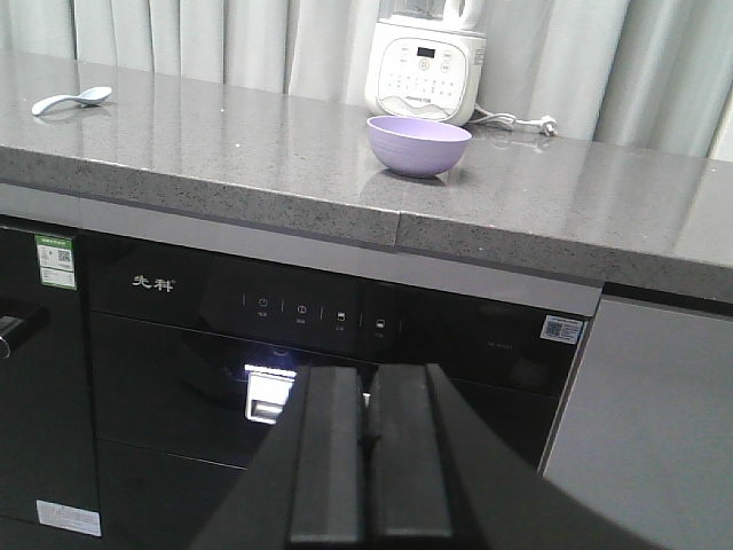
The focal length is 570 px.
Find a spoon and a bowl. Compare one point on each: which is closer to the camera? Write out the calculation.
Spoon: at (93, 96), depth ≈ 84.9 cm
Bowl: at (418, 148), depth ≈ 67.5 cm
Comparison: 67.5 < 84.9
Answer: bowl
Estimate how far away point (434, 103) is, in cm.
98.9
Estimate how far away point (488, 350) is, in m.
0.662
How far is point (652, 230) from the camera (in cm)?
64.7
